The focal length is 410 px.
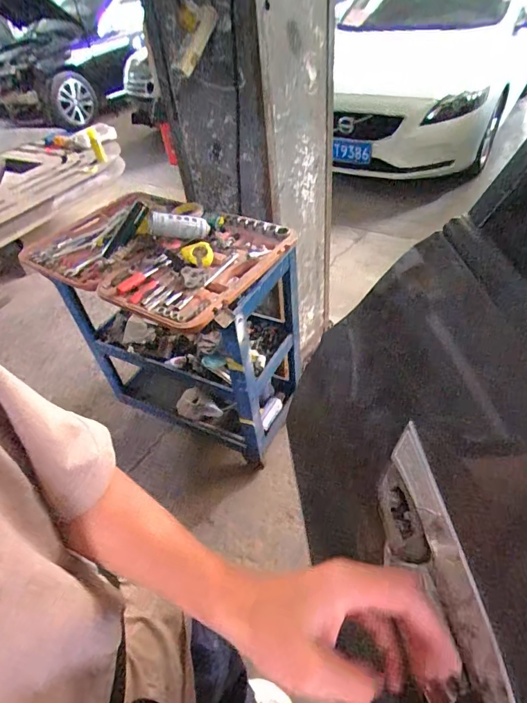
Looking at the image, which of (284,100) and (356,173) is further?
(356,173)

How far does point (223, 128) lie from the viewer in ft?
3.96

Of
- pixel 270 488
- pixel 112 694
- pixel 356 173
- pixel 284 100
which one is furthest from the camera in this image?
pixel 356 173

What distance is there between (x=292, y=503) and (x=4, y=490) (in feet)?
4.59

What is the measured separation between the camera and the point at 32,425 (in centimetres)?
29.6

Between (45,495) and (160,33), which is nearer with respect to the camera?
(45,495)

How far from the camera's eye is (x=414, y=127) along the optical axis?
2142 millimetres

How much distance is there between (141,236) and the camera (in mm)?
1180

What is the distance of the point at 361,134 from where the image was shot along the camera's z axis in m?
2.44

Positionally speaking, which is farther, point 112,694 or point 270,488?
point 270,488

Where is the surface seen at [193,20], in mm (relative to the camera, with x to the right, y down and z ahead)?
(-183, -867, 1082)

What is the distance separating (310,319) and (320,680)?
5.558ft

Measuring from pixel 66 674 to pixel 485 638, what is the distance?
0.28m

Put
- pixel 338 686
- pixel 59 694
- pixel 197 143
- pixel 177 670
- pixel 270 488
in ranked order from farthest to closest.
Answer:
pixel 270 488 > pixel 197 143 > pixel 177 670 > pixel 59 694 > pixel 338 686

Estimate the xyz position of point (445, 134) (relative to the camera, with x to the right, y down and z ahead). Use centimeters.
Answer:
(88.8, -105.7, 201.5)

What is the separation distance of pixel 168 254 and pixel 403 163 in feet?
6.00

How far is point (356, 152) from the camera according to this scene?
259.1 cm

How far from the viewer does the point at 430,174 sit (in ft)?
8.39

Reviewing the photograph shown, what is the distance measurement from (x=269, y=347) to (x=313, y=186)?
0.58 m

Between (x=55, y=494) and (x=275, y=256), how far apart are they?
884 mm

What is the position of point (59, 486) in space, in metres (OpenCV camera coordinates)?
(-0.157, 0.104, 0.317)

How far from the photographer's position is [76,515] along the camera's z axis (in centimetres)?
32.8

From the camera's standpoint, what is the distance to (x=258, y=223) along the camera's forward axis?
121.0 cm
